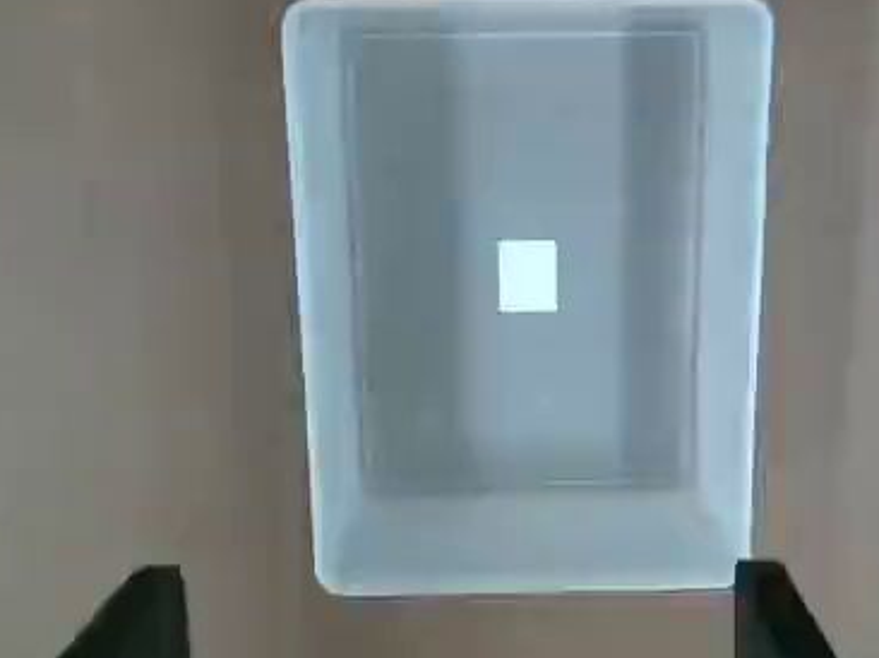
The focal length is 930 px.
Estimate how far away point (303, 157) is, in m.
0.471
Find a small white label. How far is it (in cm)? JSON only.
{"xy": [529, 274], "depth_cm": 58.1}
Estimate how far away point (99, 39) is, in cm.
54.9
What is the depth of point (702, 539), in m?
0.554
